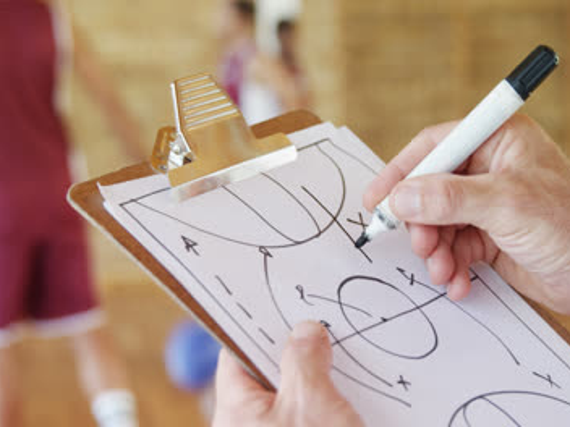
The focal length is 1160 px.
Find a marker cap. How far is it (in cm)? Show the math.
Pixel: (533, 70)
Edge pixels: (514, 89), (552, 50)
Size in pixels = √((552 - 514)² + (89 - 50)²) = 54 px
Real size ≈ 2.7 cm
Distance from the camera = focal length × real size / size in pixels = 1160 × 2.7 / 54 = 58.0 cm
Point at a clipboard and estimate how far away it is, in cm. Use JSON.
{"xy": [180, 295], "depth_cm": 53.4}
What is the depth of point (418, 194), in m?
0.59
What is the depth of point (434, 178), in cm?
58.9
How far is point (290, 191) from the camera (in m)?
0.61
